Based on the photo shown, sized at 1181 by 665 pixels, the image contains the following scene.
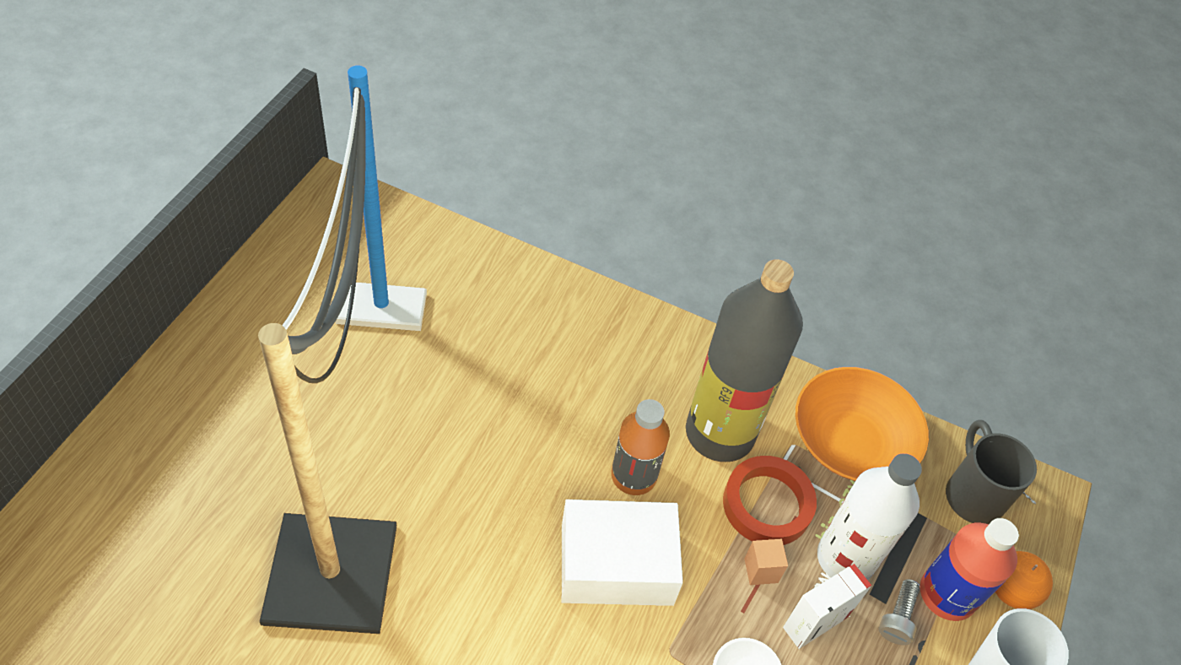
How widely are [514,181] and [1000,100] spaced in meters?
1.38

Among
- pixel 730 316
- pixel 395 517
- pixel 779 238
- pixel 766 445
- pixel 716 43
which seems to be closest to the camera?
pixel 730 316

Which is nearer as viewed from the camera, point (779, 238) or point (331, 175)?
point (331, 175)

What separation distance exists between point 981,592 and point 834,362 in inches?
50.70

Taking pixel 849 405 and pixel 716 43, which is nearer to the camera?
pixel 849 405

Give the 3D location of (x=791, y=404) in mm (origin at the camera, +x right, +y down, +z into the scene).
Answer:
(253, 91, 1377)

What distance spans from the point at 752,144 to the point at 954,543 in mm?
1794

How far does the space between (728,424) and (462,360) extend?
0.35 m

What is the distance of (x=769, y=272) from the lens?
43.00 inches

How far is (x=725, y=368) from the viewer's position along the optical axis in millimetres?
1180

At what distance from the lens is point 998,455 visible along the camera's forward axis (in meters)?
1.30

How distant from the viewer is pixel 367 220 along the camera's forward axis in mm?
1255

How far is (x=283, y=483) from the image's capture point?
1.25m

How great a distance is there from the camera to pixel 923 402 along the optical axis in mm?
2382

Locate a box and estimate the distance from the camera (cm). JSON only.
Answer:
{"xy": [621, 553], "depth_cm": 116.8}

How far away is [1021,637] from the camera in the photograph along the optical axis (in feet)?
3.79

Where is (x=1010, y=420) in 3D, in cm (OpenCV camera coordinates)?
(91.0, 19.1, 237.4)

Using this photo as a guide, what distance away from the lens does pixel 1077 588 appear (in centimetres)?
215.2
